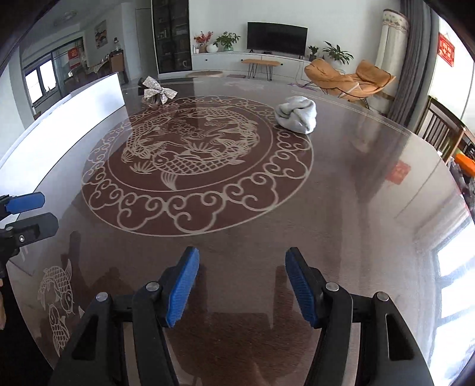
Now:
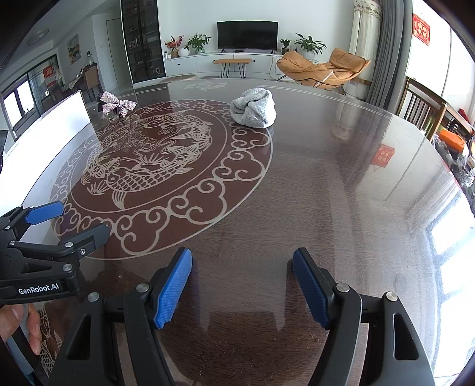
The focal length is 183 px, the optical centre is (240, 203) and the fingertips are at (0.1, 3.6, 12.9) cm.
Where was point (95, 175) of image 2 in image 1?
[139, 155]
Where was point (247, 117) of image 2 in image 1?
[292, 122]
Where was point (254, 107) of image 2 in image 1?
[300, 114]
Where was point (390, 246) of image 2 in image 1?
[396, 262]
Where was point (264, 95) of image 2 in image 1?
[309, 105]
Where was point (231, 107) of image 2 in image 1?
[276, 110]
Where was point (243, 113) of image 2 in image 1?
[288, 118]
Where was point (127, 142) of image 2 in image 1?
[171, 129]
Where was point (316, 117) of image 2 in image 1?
[338, 127]
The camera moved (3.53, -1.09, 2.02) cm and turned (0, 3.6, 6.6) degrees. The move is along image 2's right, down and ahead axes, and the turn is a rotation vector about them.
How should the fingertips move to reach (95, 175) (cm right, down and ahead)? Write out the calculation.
In image 1: (139, 155)
Lens distortion: too large to triangulate
Depth by eye: about 18.4 cm
Right of the camera: about -19.2 cm
Down from the camera: about -3.8 cm
Offset = (right, down, depth) - fingertips = (-19.2, -3.8, 18.4) - (0.1, 3.6, 12.9) = (-19.3, -7.4, 5.5) cm
Is that point where the fingertips would close? no
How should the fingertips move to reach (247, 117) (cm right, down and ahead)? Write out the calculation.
In image 1: (292, 122)
Lens distortion: too large to triangulate
Depth by eye: about 21.2 cm
Right of the camera: about 0.9 cm
Down from the camera: about -10.8 cm
Offset = (right, down, depth) - fingertips = (0.9, -10.8, 21.2) - (0.1, 3.6, 12.9) = (0.8, -14.4, 8.3) cm
Is that point where the fingertips would close? no
